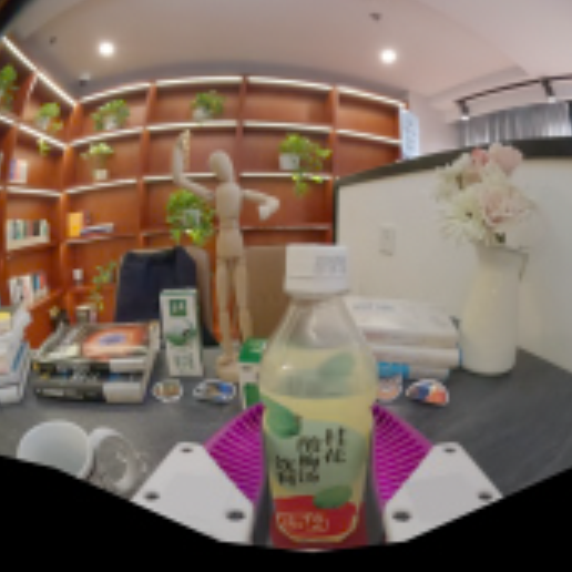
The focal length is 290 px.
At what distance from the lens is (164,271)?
97.9 centimetres

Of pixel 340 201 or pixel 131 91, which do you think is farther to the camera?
pixel 131 91

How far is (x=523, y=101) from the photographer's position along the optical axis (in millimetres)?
1397

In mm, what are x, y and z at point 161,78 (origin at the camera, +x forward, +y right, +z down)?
(1826, -1135, -1776)

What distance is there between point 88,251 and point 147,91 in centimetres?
152.5

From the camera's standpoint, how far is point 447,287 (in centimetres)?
68.2

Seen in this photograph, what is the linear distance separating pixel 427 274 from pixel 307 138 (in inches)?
79.85

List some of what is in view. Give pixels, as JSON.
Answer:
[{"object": "dark counter", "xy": [557, 417]}]

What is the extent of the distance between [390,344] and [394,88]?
9.657 ft

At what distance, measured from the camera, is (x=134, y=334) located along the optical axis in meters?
0.456

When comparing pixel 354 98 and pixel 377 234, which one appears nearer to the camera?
pixel 377 234

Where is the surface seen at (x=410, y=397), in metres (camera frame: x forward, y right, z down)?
(0.343, 0.164, 0.150)

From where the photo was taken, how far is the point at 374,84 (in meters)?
2.241

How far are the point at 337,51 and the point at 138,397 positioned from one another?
2.561m

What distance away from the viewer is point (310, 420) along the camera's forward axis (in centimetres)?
10.0

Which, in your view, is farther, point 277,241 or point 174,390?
point 277,241

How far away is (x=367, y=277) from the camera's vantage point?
1.108 metres

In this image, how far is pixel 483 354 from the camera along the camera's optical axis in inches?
14.42
